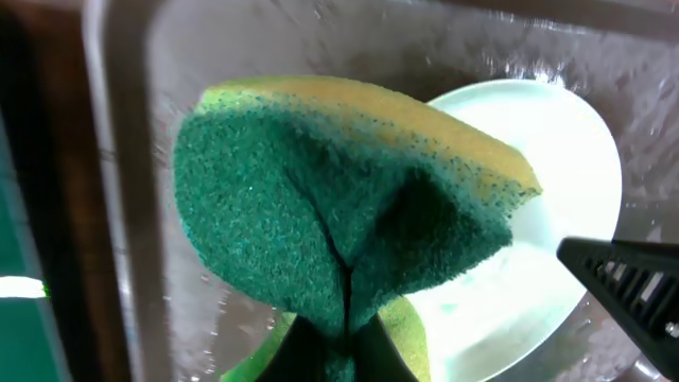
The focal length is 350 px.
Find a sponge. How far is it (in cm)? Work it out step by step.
Pixel: (329, 202)
Endpoints: (224, 84), (443, 282)
Size in the image = √((443 − 224)² + (282 − 84)²) = 295 px
Actual size ≈ 6.0 cm
Distance = focal length × actual size / size in the image = 350 × 6.0 / 295 = 7.1 cm
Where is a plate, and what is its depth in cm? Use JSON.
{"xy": [562, 191], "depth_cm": 20.1}
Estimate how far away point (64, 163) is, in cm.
13.1
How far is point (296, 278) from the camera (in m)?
0.07
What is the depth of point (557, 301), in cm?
22.9
